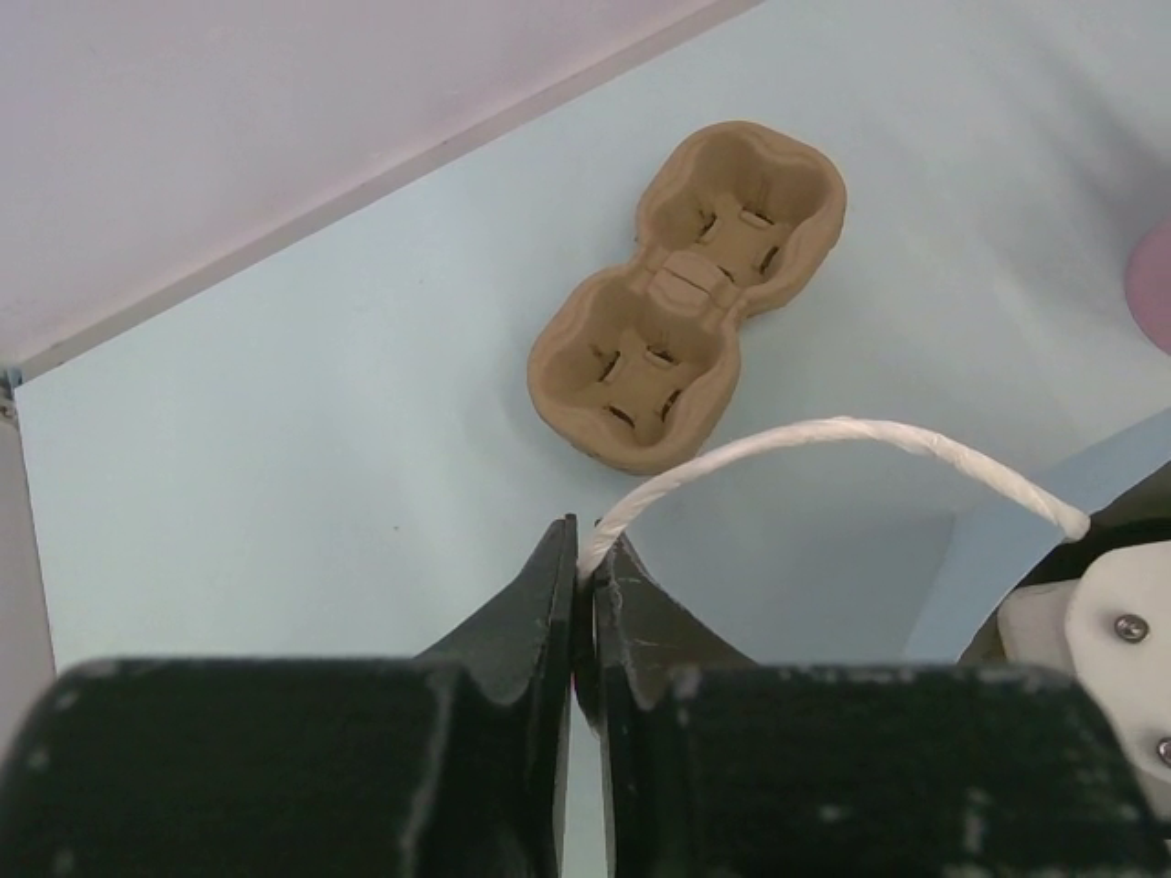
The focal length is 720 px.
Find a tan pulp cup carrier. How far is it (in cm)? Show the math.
Pixel: (635, 361)
Edge pixels: (582, 448), (789, 138)
Span in pixels = sqrt((789 - 582)^2 + (448 - 138)^2) = 373 px
Physical span ≈ 21.2 cm
Depth = focal length * physical span / span in pixels = 720 * 21.2 / 373 = 40.9 cm
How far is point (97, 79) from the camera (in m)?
0.40
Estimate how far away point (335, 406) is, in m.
0.48
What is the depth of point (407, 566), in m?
0.44
